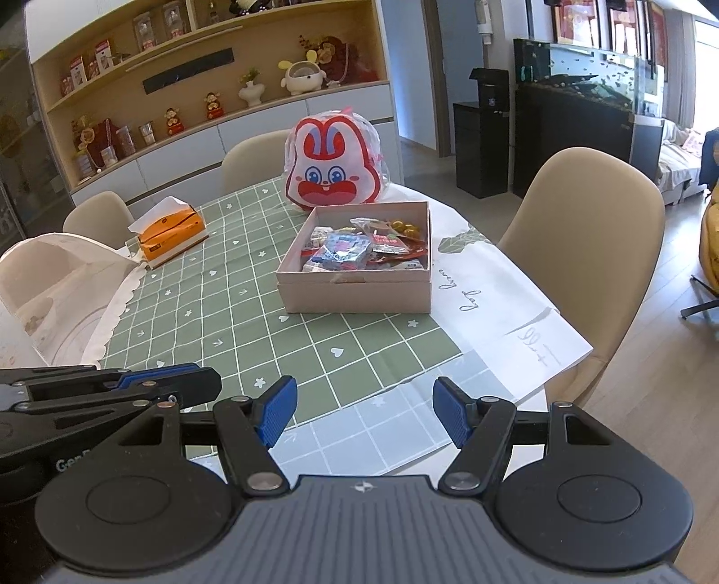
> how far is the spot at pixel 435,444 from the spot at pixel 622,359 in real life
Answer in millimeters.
1397
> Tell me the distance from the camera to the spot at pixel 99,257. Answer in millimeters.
610
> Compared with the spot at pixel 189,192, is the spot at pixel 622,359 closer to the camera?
yes
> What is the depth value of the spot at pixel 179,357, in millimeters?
428
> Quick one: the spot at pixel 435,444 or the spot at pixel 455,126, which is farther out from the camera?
spot at pixel 455,126
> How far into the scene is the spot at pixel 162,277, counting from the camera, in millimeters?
615
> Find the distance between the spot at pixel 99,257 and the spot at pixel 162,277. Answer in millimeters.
210
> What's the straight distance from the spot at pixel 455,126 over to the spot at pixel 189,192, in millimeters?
1963
